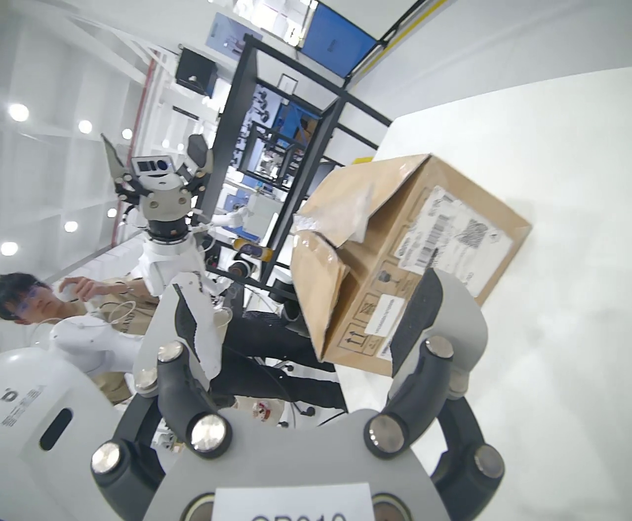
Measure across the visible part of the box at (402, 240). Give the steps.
Physical size ≈ 24.2 cm
Opposite edges: (320, 358), (453, 168)
Size in the image = √((453 − 320)² + (358 − 168)²) = 232 px
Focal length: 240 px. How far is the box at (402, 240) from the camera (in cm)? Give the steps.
Distance = focal length × physical size ÷ size in the image = 240 × 24.2 ÷ 232 = 25.0 cm
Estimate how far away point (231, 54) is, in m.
3.262
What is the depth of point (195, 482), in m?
0.048
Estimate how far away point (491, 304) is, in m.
0.275
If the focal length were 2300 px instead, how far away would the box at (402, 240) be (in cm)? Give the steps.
Distance = focal length × physical size ÷ size in the image = 2300 × 24.2 ÷ 232 = 239.9 cm
